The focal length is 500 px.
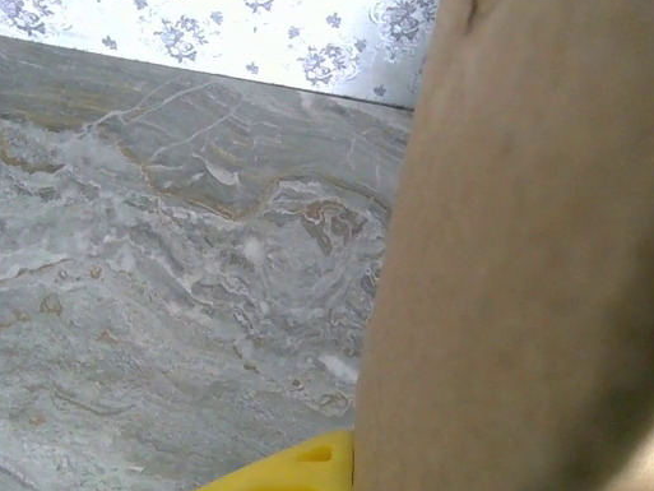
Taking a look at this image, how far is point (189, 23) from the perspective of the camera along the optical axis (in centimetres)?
40.6

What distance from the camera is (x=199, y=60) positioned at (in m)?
0.441

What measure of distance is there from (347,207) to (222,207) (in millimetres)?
102

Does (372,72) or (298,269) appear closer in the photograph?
(298,269)

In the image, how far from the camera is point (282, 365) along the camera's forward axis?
0.354 meters

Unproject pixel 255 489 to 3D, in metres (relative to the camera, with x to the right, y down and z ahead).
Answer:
(-0.010, 0.034, 0.069)

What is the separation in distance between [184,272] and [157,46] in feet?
0.647

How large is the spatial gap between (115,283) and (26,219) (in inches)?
3.09

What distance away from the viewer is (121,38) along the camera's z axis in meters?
0.421

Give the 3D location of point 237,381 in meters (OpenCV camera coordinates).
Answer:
(-0.061, 0.094, 0.343)

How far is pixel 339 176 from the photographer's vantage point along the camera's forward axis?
0.434 metres

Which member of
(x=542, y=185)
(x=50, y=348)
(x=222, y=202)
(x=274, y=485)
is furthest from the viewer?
(x=222, y=202)

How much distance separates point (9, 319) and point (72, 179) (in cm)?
11.1

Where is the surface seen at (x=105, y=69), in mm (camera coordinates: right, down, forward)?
(-184, -146, 430)

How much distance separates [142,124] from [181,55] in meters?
0.071

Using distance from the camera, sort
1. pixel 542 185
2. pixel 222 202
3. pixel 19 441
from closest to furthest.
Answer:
pixel 542 185 → pixel 19 441 → pixel 222 202

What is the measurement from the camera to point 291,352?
0.359 m

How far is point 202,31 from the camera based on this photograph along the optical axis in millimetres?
414

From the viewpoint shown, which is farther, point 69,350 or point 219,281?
point 219,281

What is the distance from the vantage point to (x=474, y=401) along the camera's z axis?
0.157 feet

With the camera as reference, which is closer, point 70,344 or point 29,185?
point 70,344

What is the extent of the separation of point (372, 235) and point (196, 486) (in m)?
0.226

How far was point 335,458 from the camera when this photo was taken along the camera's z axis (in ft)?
0.249
